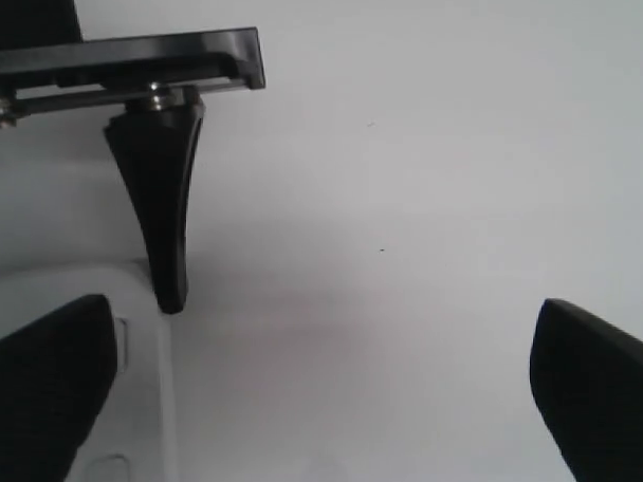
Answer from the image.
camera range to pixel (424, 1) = 30.3 centimeters
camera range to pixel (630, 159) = 26.7 centimeters
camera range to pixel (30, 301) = 17.9 centimeters
